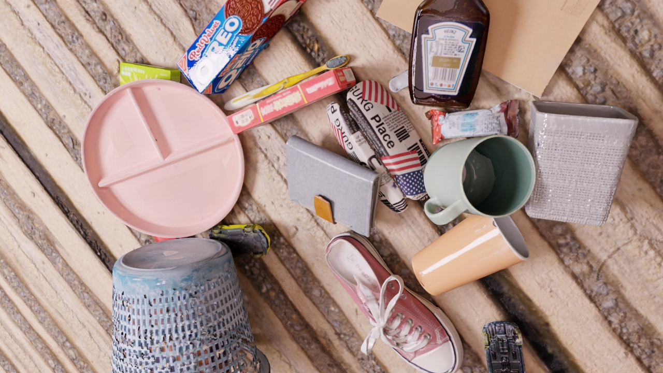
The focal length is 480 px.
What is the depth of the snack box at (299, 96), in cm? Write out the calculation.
Opposite edges: (229, 126), (353, 72)
Real size ≈ 16.7 cm
Apparent size = √((353 − 229)² + (126 − 72)²) = 135 px
Distance from the camera = focal length × real size / apparent size = 480 × 16.7 / 135 = 59.4 cm
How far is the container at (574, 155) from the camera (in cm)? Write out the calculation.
Opposite edges: (582, 103), (582, 224)
Real size ≈ 12.9 cm
Apparent size = 224 − 103 = 121 px
Distance from the camera = focal length × real size / apparent size = 480 × 12.9 / 121 = 51.2 cm
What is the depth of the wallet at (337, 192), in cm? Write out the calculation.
Opposite edges: (286, 167), (375, 207)
Real size ≈ 12.4 cm
Apparent size = √((375 − 286)² + (207 − 167)²) = 98 px
Distance from the camera = focal length × real size / apparent size = 480 × 12.4 / 98 = 60.7 cm
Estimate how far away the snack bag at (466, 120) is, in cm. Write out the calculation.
Opposite edges: (431, 128), (517, 118)
Real size ≈ 10.1 cm
Apparent size = √((517 − 431)² + (128 − 118)²) = 87 px
Distance from the camera = focal length × real size / apparent size = 480 × 10.1 / 87 = 55.7 cm
